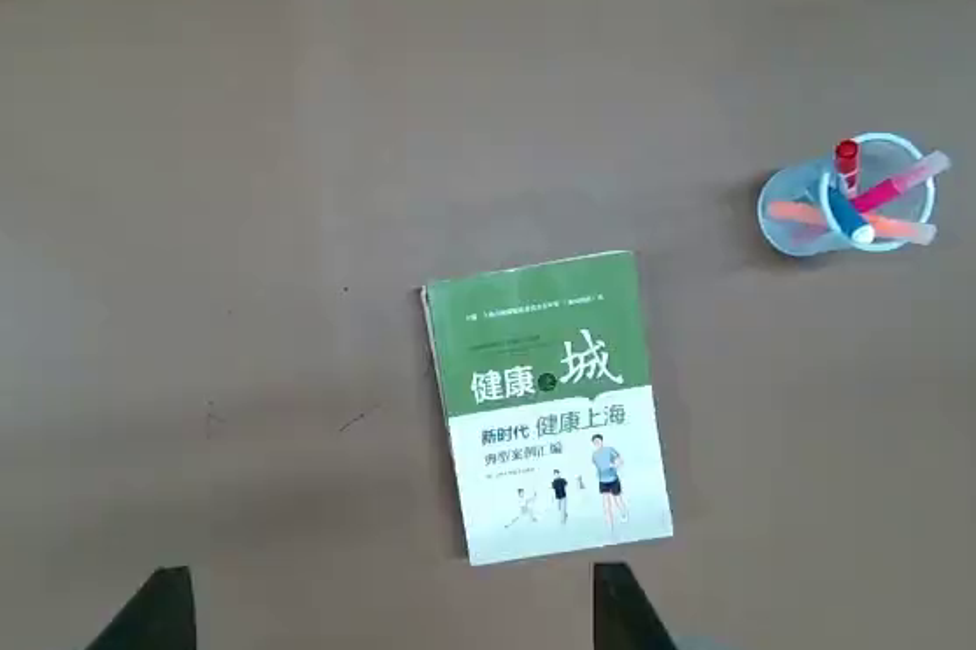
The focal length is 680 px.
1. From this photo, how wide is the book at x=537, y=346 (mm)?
Around 173 millimeters
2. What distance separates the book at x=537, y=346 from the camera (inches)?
Around 22.0 inches
